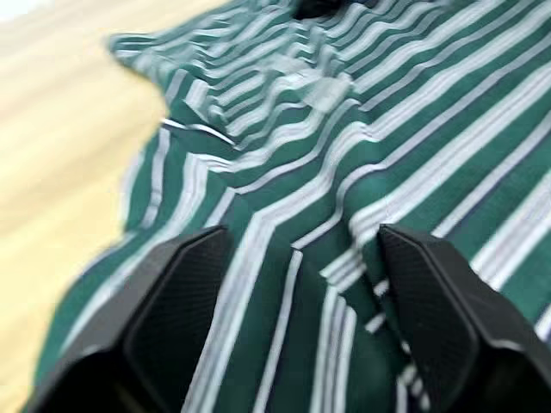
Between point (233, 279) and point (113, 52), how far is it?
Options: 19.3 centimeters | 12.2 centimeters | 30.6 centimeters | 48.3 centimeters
30.6 centimeters
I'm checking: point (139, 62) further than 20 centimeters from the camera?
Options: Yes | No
Yes
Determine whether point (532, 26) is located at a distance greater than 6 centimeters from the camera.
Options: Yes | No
Yes
